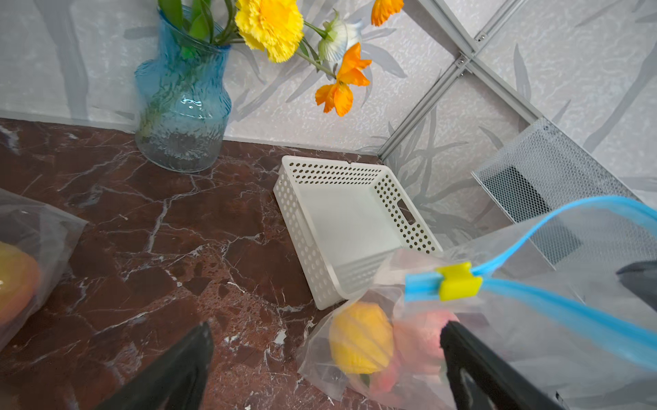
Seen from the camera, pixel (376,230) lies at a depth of 57 centimetres.
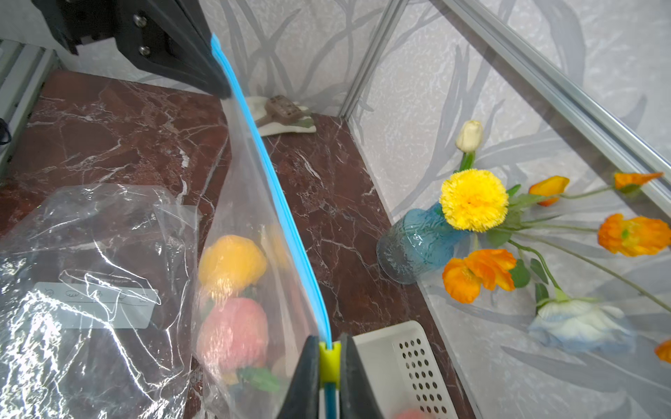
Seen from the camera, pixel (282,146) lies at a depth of 62 centimetres.
